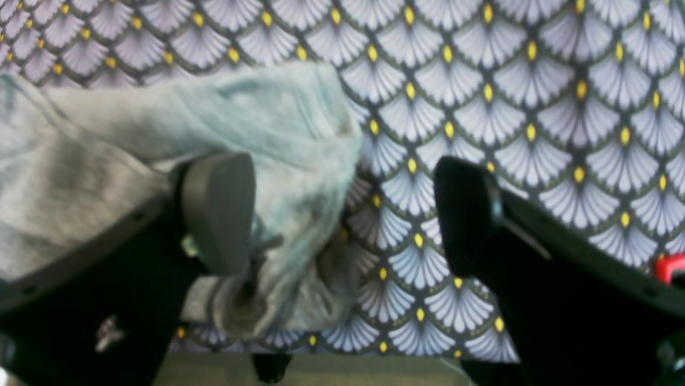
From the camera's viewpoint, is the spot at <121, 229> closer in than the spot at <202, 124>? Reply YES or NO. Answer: YES.
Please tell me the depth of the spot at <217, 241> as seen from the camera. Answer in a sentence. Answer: It's 7.3 cm away.
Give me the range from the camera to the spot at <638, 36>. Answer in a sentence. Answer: Its depth is about 13.7 cm.
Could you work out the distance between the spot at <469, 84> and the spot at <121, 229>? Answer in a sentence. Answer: That's roughly 15.4 cm.
